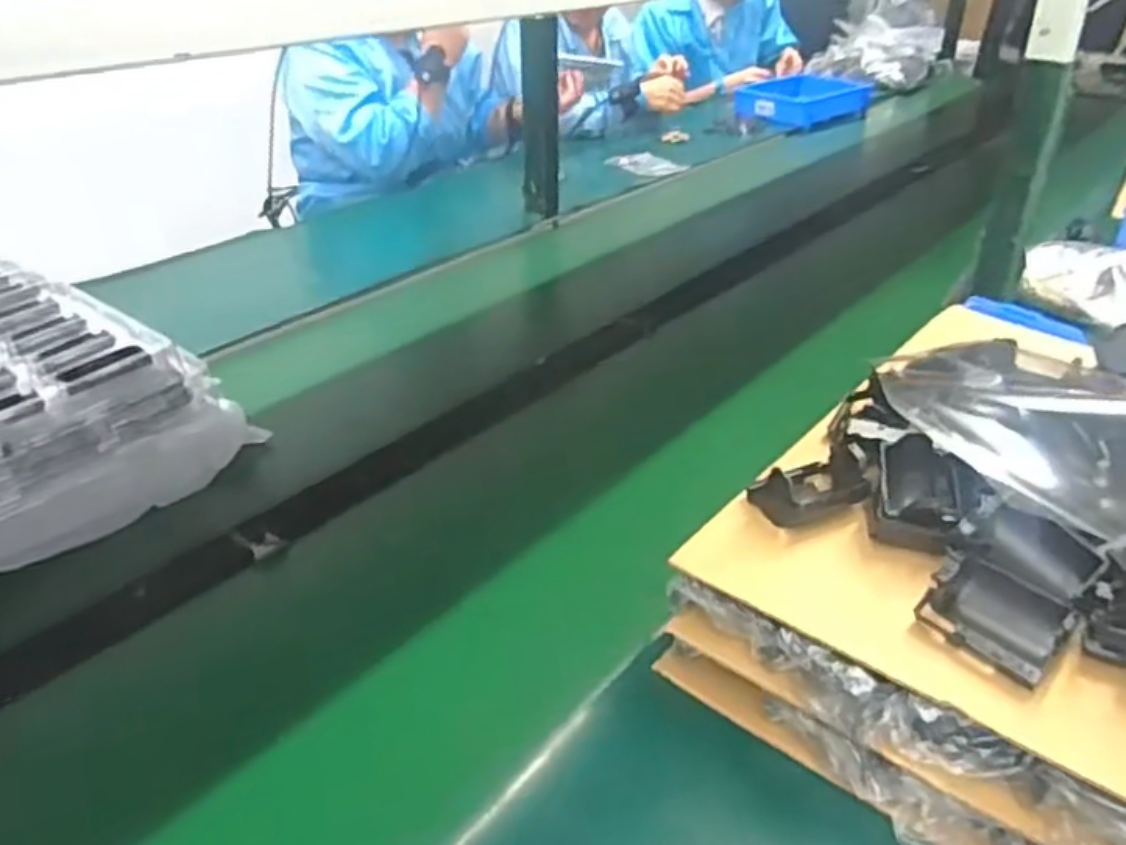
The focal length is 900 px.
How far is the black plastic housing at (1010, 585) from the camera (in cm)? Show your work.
Edges: (1051, 522), (972, 654)
Actual size ≈ 8.9 cm
Apparent size = sqrt((1051 - 972)^2 + (654 - 522)^2) = 154 px
Distance = focal length * actual size / apparent size = 900 * 8.9 / 154 = 52.0 cm
